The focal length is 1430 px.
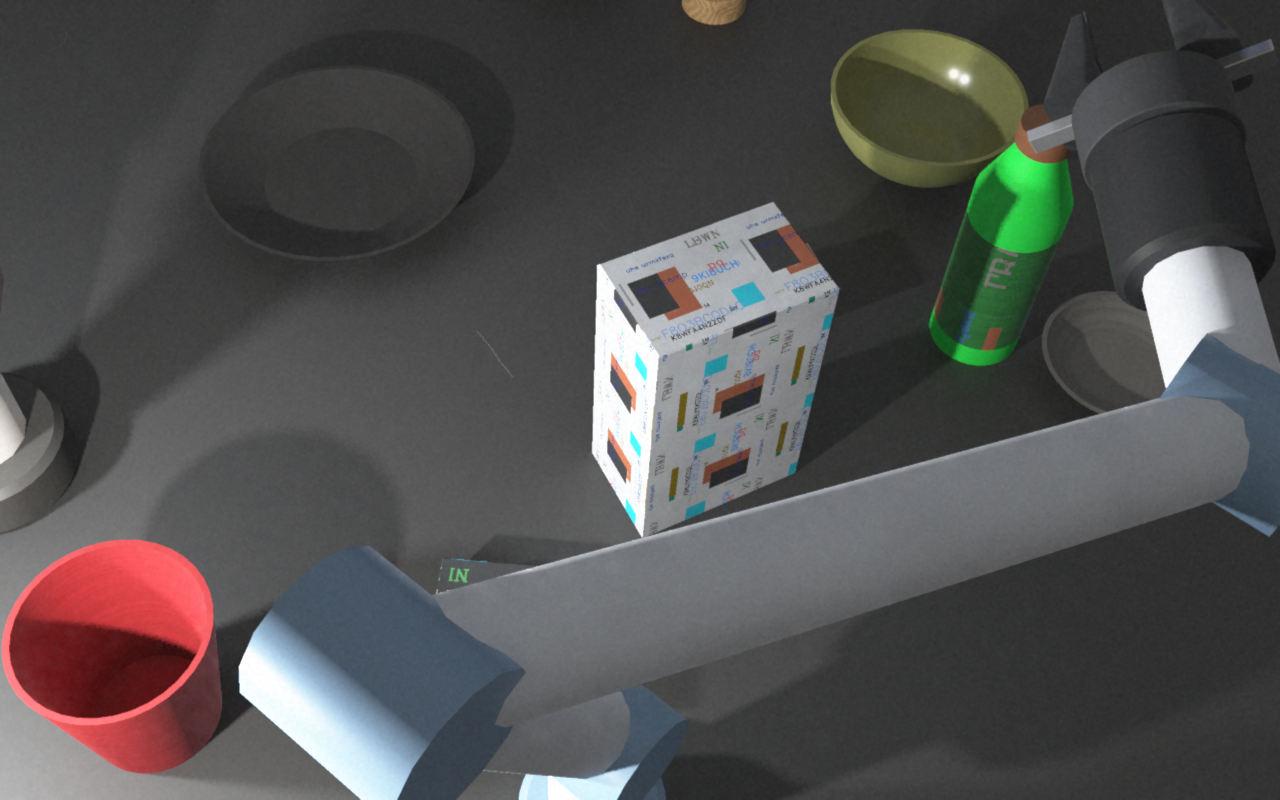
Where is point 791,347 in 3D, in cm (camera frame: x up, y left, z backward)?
(2.6, -7.4, -69.7)

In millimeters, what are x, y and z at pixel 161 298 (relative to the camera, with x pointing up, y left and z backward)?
(61, 288, -862)

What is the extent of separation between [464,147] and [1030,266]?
362 mm

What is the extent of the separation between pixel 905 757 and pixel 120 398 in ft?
1.565

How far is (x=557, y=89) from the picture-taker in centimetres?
98.2

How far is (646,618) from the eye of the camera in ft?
1.294

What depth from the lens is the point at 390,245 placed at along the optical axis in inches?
33.96

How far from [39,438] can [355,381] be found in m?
0.172

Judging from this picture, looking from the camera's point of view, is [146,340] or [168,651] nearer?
[168,651]

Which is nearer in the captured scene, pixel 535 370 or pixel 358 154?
pixel 535 370

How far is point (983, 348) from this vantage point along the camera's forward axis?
84.5 cm

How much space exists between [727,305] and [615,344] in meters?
0.064

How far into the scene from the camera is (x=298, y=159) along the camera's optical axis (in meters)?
0.928

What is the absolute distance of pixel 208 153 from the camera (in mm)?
901

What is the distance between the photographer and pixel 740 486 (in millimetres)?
787

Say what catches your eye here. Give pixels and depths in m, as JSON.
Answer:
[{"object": "box", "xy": [707, 364], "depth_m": 0.671}]

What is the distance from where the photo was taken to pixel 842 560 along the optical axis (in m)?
0.422

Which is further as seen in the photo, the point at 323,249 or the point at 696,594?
the point at 323,249
